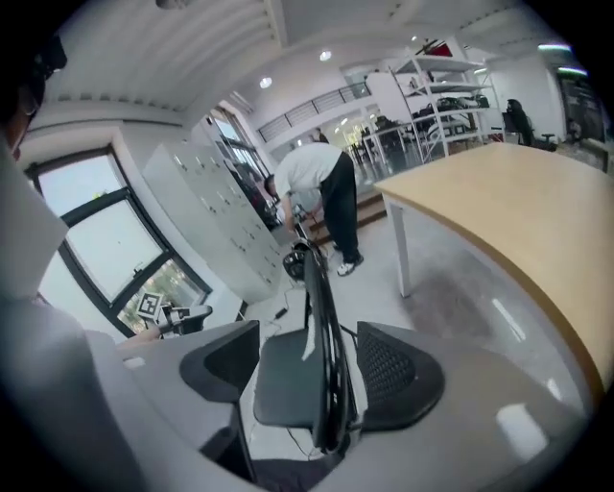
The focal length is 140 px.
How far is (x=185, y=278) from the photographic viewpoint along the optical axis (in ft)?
4.49

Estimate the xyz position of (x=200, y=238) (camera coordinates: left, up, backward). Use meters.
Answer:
(0.991, 0.103, -1.189)

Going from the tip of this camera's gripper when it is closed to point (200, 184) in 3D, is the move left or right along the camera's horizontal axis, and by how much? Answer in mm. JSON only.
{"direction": "left", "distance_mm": 960}

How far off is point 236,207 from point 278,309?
1.21m

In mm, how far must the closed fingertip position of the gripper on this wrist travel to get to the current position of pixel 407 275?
909

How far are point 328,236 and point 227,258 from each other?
1.22 meters

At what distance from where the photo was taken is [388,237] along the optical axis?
4.522ft

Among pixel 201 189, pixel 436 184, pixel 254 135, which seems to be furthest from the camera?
pixel 254 135

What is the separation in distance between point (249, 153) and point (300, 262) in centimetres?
549.4

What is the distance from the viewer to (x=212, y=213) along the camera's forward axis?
3.715 feet

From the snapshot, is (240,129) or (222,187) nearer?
(222,187)

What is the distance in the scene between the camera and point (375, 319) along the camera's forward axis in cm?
83.6

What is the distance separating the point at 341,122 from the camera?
5.22 metres

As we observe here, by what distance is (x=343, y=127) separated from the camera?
5179 millimetres

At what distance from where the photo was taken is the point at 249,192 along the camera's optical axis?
2.40m

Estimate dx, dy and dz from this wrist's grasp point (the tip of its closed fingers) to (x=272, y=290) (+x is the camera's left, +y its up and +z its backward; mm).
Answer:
(359, -396, -1428)

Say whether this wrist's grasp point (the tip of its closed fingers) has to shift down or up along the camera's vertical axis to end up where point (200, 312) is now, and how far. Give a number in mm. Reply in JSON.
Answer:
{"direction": "down", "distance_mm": 106}

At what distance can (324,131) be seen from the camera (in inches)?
214.74

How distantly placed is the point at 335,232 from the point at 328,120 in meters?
7.03

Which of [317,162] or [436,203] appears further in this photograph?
[317,162]

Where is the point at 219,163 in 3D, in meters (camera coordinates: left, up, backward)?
(1.069, 1.053, -1.471)

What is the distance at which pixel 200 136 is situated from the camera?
6.102ft

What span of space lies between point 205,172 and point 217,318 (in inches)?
57.87

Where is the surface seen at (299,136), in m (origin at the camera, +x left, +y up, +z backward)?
(0.308, 5.247, -5.760)

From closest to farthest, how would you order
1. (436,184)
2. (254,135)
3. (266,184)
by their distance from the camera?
(436,184) < (266,184) < (254,135)

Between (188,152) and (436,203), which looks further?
(188,152)

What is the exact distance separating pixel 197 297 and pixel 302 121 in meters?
7.62
